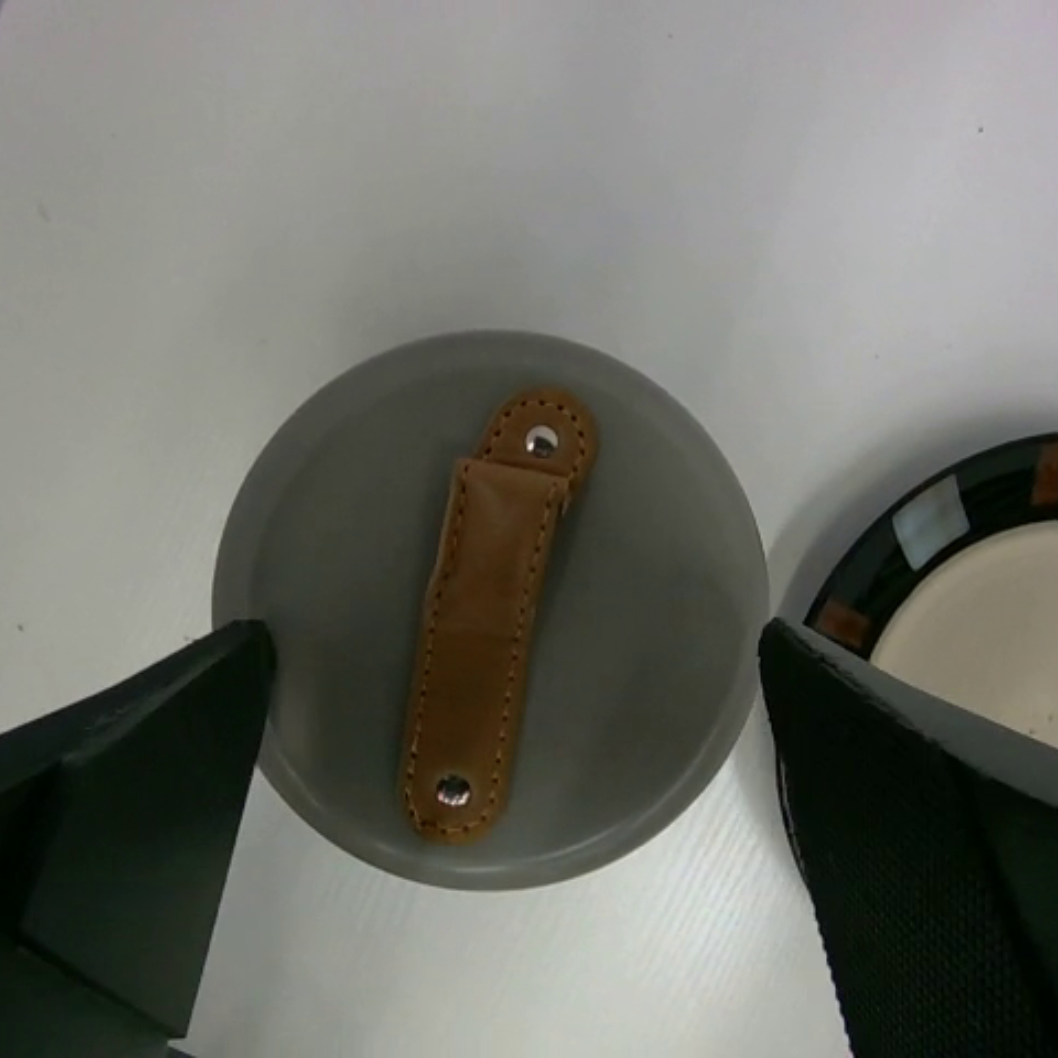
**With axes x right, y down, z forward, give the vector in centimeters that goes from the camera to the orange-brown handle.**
(-0.3, 2.0, 15.5)

